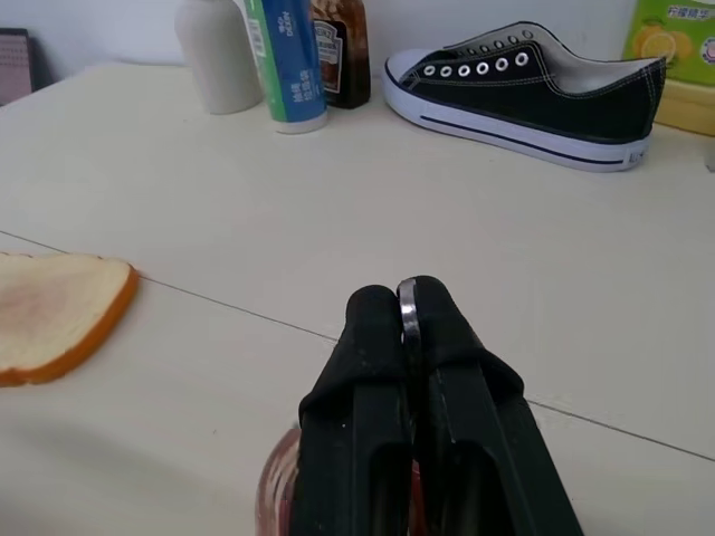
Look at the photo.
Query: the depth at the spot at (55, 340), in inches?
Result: 10.1 inches.
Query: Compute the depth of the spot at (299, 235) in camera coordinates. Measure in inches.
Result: 13.0 inches.
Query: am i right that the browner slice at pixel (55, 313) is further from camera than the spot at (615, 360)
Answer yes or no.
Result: Yes.
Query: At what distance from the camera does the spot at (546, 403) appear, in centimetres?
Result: 21.2 centimetres.
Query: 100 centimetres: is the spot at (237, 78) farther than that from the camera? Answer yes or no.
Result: No.
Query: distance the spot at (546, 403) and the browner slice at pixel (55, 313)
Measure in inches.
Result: 11.3 inches.
